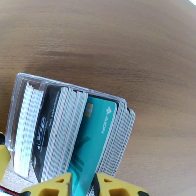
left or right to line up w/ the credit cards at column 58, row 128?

The credit cards at column 58, row 128? left.

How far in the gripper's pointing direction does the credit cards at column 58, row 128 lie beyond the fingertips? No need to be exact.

Around 0.02 m to go.

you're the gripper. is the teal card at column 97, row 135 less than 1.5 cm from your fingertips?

Nope.

